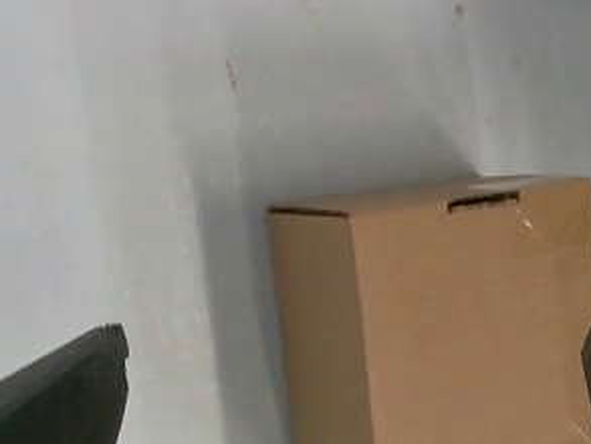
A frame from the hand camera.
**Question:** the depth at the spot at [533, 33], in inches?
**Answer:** 13.3

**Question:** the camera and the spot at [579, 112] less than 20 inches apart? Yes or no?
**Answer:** yes

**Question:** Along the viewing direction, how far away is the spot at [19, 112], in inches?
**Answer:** 9.8

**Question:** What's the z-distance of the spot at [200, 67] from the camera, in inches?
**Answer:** 10.8

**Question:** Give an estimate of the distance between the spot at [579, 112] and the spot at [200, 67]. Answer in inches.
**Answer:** 7.1

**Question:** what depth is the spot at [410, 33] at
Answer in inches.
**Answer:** 12.2

